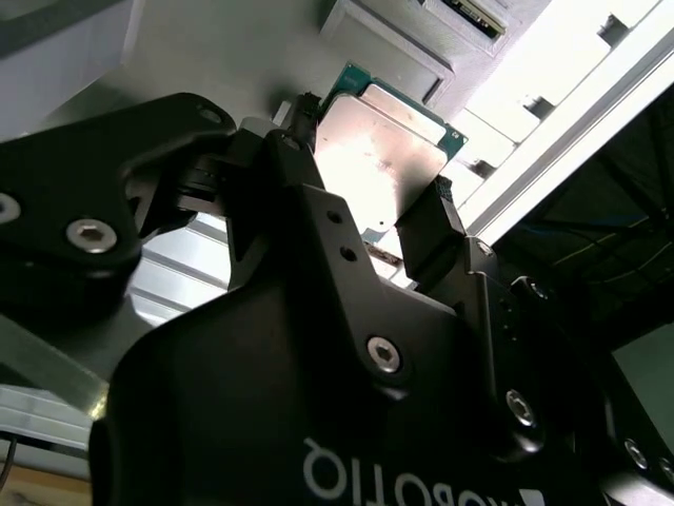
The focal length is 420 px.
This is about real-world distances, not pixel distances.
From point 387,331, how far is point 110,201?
53 mm

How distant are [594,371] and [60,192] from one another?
0.389ft

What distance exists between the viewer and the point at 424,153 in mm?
148

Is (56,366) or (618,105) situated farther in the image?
(618,105)

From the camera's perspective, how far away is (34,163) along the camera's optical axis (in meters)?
0.069

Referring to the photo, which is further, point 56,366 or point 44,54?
point 44,54

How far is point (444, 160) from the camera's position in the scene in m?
0.151

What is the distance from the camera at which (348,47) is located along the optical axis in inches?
6.89

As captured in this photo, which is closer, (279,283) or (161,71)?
(279,283)

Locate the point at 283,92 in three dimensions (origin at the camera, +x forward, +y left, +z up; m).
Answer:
(0.193, 0.024, 0.074)

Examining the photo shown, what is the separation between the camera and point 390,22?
0.557ft

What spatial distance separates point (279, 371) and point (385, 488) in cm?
2.3

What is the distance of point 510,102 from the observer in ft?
0.652

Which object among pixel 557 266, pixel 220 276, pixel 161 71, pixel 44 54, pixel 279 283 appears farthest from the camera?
pixel 557 266

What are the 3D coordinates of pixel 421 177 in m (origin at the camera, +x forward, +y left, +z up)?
(0.153, -0.032, 0.027)

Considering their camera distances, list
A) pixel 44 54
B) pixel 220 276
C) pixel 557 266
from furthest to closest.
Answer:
pixel 557 266 > pixel 220 276 > pixel 44 54

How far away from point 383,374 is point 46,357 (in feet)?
0.165

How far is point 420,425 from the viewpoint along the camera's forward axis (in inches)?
2.82

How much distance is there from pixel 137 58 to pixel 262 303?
160mm

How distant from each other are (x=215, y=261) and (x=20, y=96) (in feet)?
0.531

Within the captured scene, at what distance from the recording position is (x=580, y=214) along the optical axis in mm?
1105

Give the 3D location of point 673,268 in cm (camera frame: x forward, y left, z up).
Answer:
(124.4, -102.2, -5.0)

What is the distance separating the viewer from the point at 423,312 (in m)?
0.095
